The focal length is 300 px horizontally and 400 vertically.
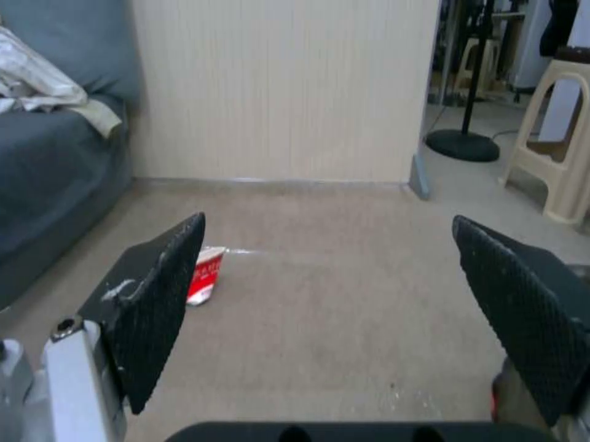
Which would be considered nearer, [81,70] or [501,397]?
[501,397]

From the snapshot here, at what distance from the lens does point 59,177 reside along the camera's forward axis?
2.522 feet

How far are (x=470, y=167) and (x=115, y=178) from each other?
158.3 cm

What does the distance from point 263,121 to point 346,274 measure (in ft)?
1.976

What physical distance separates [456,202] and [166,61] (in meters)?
1.188

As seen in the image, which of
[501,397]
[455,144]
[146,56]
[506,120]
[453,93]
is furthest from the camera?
[453,93]

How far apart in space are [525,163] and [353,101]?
744 mm

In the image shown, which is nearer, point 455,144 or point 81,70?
point 81,70

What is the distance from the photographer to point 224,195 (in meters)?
1.153

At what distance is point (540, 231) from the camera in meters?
1.060

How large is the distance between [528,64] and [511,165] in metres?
2.630

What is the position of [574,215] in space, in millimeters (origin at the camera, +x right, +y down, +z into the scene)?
(1023, -24, 1089)

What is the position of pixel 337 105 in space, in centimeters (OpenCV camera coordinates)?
(17.1, -34.8, 118.7)

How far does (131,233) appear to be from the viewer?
0.936 meters

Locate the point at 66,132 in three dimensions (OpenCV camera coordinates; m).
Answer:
(-0.603, -0.183, 0.796)

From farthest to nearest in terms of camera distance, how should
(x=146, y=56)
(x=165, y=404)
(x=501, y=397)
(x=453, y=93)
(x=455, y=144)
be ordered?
(x=453, y=93), (x=455, y=144), (x=146, y=56), (x=165, y=404), (x=501, y=397)

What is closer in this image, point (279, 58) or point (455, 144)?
point (279, 58)

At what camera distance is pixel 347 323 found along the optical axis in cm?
69.7

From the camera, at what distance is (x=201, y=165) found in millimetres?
1234

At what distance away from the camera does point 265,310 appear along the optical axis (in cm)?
71.3

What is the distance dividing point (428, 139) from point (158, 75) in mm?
1426

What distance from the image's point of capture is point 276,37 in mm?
1099

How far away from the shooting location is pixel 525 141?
1.255 m
